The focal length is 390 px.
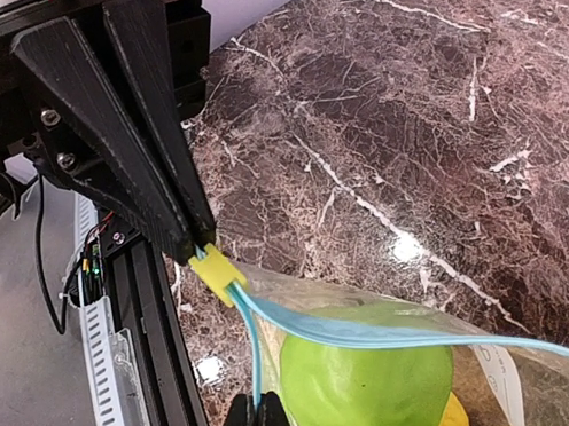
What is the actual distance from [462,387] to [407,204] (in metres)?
0.148

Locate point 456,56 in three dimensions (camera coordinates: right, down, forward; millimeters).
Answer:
(178, -159, 357)

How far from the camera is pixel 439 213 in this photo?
29.1 centimetres

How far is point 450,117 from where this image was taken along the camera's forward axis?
327 millimetres

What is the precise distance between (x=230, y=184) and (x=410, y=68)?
22.4 cm

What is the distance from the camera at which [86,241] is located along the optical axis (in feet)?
1.443

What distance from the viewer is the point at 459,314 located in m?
0.249

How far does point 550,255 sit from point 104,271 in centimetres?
43.5

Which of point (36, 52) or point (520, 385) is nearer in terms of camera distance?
point (36, 52)

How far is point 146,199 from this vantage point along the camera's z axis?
91mm

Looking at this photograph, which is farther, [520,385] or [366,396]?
[520,385]

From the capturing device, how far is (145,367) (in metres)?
0.330

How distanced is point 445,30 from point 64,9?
40.2 cm

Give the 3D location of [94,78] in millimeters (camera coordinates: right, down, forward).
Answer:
(-50, -36, 92)

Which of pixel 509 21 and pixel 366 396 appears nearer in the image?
pixel 366 396

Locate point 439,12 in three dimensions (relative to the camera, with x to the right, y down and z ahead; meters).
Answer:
(0.187, -0.235, 0.399)

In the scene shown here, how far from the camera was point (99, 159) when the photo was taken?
0.126 meters

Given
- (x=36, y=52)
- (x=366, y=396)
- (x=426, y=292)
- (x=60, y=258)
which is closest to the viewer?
(x=36, y=52)

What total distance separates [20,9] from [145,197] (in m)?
0.081

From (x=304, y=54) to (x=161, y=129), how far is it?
0.403 meters

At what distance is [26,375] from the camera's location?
39.0 centimetres

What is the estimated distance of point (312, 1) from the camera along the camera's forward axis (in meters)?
0.516

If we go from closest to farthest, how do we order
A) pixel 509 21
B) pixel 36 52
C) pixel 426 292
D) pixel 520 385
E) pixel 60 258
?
pixel 36 52
pixel 520 385
pixel 426 292
pixel 509 21
pixel 60 258
